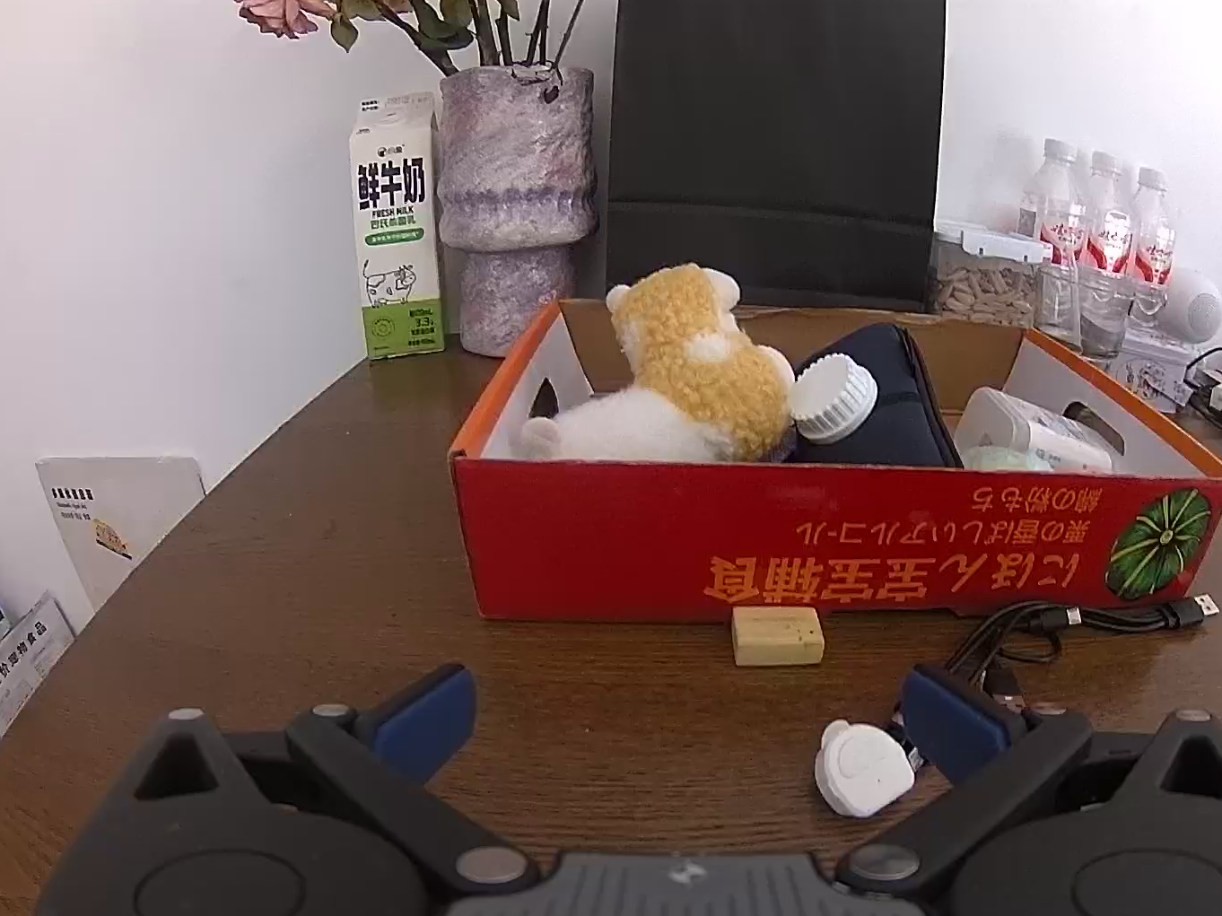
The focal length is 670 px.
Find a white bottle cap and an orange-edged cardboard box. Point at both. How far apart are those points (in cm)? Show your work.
White bottle cap: at (832, 398), depth ≈ 28.0 cm
Orange-edged cardboard box: at (562, 540), depth ≈ 22.9 cm
Gap across the image ≈ 11.9 cm
Depth gap = 28.0 − 22.9 = 5.1 cm
Straight-line distance = √(gap across the image² + depth gap²) = √(11.9² + 5.1²) = 12.9 cm
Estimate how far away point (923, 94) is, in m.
0.417
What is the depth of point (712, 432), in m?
0.268
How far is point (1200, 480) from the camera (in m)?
0.224
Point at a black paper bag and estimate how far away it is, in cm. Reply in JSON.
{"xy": [772, 107], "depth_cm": 43.9}
